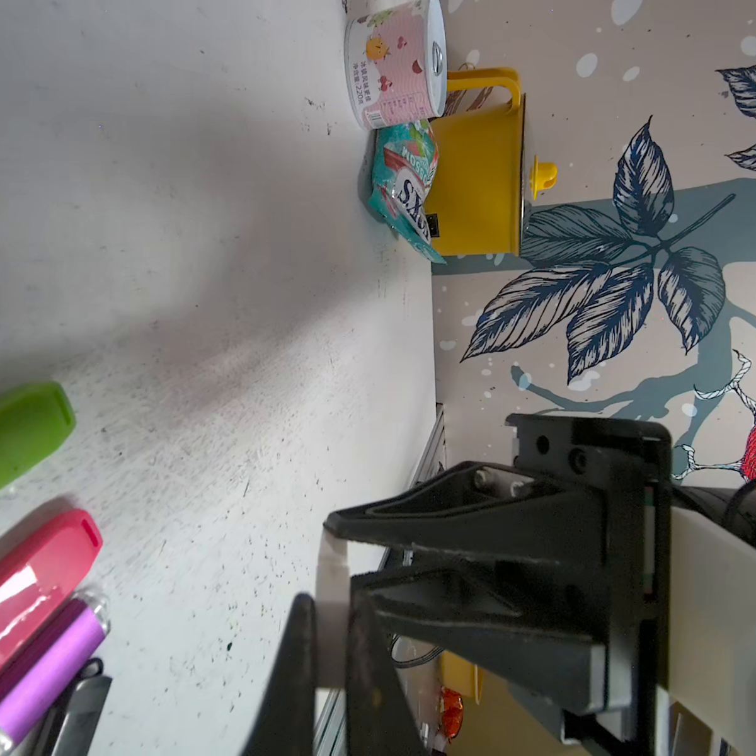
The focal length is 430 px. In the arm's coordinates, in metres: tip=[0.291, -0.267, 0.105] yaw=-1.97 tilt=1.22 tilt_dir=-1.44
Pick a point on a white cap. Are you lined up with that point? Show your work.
White cap: pixel (331, 588)
Spot straight below the gripper: (79, 552)
Gap right in the picture ≈ -0.001 m
Gap up in the picture ≈ 0.006 m (measured parallel to the ground, though from here the point appears below the landing spot)
Picture right, in the arm's axes = (cos(yaw), sin(yaw)) = (cos(-1.97), sin(-1.97)) = (-0.389, -0.921)
Picture up, in the arm's axes = (-sin(yaw), cos(yaw)) = (0.921, -0.389)
Move = gap right * picture right + gap up * picture up = -0.001 * (-0.389, -0.921) + 0.006 * (0.921, -0.389) = (0.006, -0.001) m
New position = tip + move = (0.291, -0.267) + (0.006, -0.001) = (0.297, -0.268) m
Length of the move = sqrt(0.006^2 + (-0.001)^2) = 0.006 m
Lined up (within 0.02 m)? 0.006 < 0.02, so yes
